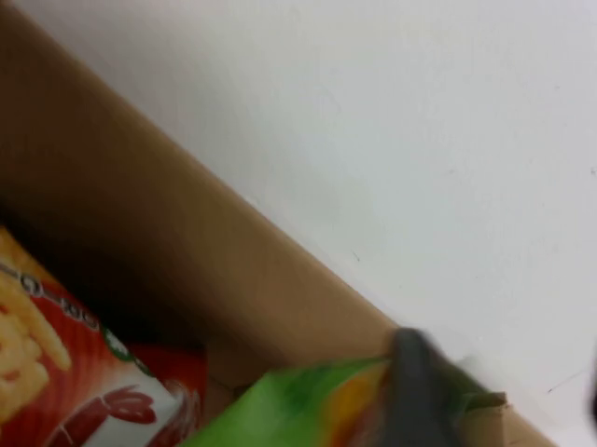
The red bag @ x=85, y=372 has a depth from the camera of 18.7 cm.
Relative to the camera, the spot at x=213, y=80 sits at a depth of 19.0 cm.
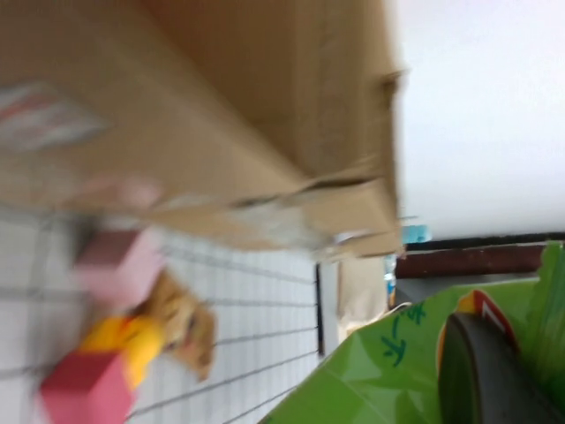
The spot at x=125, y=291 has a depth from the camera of 34.3 cm.
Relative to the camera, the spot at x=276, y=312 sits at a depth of 73.9 cm.
